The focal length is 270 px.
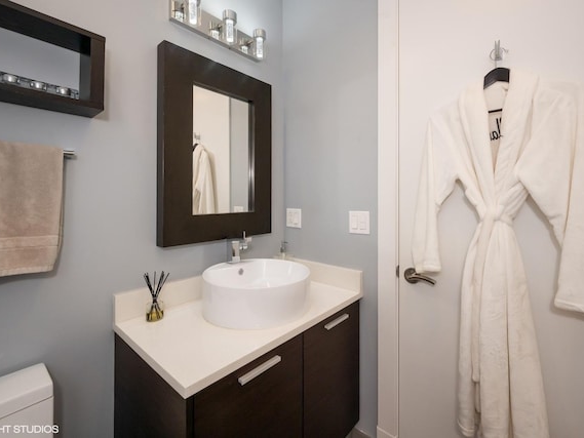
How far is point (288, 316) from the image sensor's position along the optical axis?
1.00m

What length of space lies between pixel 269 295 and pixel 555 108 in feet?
3.66

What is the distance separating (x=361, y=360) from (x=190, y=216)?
43.1 inches

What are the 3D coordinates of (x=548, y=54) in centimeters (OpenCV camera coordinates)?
(86, -55, 87)

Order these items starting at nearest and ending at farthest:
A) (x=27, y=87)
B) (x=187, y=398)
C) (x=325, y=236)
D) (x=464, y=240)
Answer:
(x=187, y=398) < (x=27, y=87) < (x=464, y=240) < (x=325, y=236)

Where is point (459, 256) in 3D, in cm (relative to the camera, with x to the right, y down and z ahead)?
(68, 15, 108)

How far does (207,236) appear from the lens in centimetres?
129

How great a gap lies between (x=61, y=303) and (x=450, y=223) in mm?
1463

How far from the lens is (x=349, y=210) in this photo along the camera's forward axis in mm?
1375

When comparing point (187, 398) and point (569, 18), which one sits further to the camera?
point (569, 18)

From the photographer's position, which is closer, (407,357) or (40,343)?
(40,343)

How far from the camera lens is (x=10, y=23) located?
0.85 metres

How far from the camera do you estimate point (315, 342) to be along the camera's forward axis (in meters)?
1.08

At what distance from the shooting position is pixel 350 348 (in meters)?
1.30

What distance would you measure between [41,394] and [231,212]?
893mm

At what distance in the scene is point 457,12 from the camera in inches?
41.4

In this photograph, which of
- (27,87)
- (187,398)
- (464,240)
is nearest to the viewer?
(187,398)

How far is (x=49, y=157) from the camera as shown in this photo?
0.89 metres

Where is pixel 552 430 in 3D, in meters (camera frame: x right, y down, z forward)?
(0.90, 0.73, 0.91)

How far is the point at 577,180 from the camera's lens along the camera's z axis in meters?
0.80

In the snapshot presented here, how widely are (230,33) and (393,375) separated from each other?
1.80 m

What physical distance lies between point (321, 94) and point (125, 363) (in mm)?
1484

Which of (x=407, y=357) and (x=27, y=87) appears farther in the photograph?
(x=407, y=357)
